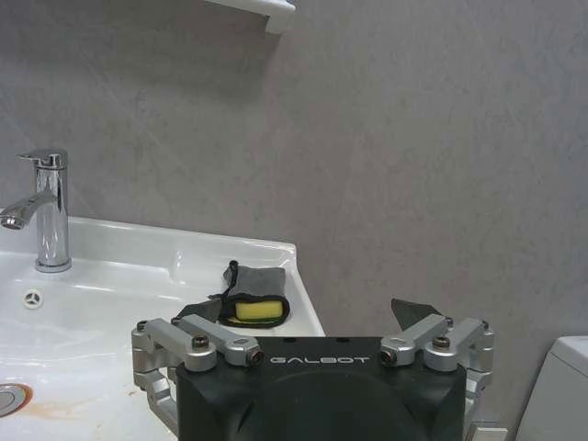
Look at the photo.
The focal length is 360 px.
How far from the camera would you say the chrome tap seen at (x=46, y=212) is?
541mm
Please tell me the depth of the surface at (x=50, y=46) as seen from the camera.
559mm
Work out how much farther the surface at (x=525, y=389) lies from the camera than the surface at (x=154, y=110) does.
293mm
Where along the depth axis is the surface at (x=254, y=119), counting from the camera?
637mm
Under 1200mm from the camera, the surface at (x=294, y=286)?
Yes
Find the depth of the surface at (x=528, y=206).
770mm
Distance of the surface at (x=98, y=315) from the lens?
547mm
Say how far the surface at (x=154, y=110) is from the surface at (x=525, y=389).
1074mm
